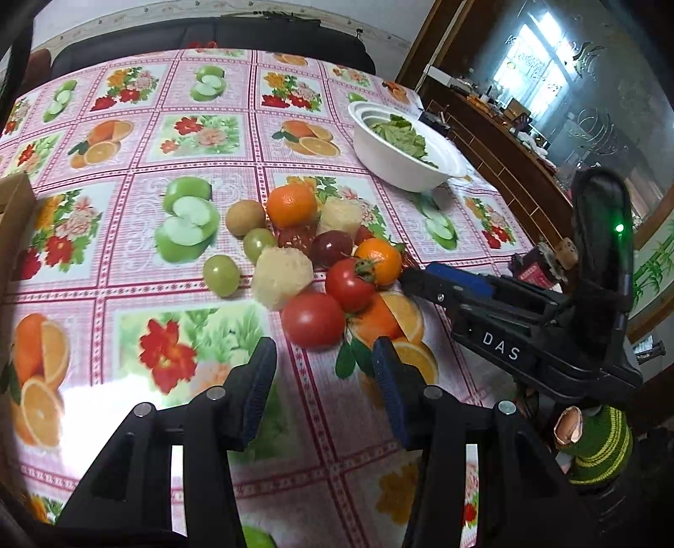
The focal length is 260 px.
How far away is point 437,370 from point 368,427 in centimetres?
7.0

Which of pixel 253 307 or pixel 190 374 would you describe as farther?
pixel 253 307

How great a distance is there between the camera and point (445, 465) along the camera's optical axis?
1.83 inches

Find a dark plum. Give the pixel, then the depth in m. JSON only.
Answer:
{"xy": [331, 248], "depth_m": 0.165}

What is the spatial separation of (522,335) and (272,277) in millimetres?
128

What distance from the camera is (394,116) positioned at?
278 mm

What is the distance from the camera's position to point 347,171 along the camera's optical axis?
0.258 metres

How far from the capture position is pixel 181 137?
213 mm

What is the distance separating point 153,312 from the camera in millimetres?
130

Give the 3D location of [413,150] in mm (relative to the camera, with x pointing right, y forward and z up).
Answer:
(95, 240, 133)

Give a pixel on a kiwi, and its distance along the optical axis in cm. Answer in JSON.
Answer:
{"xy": [244, 216], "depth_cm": 16.5}

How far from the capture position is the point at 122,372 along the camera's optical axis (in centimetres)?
10.5

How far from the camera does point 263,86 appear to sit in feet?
0.968

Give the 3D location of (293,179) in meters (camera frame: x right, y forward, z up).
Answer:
(-0.028, 0.226, 0.089)

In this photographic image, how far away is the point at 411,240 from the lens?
0.772 ft

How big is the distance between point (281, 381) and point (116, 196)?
0.195 meters

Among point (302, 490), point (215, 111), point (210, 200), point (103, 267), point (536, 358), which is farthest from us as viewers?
point (215, 111)

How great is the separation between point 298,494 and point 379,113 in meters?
0.369
